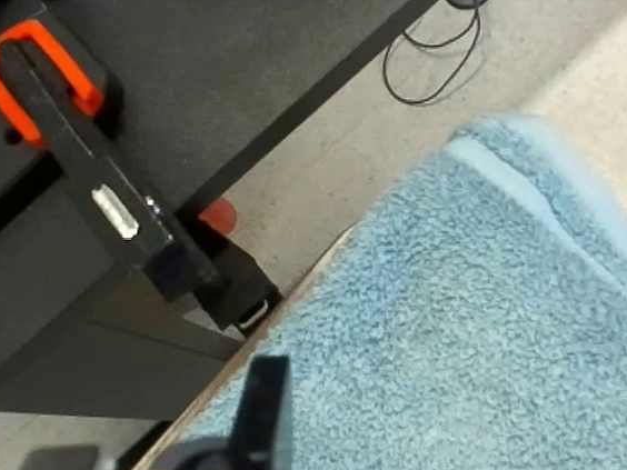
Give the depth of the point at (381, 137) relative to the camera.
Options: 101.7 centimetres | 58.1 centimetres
101.7 centimetres
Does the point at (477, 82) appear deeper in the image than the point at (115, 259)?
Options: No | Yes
Yes
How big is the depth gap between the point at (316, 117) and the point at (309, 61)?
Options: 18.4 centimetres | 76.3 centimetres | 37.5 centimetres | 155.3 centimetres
76.3 centimetres
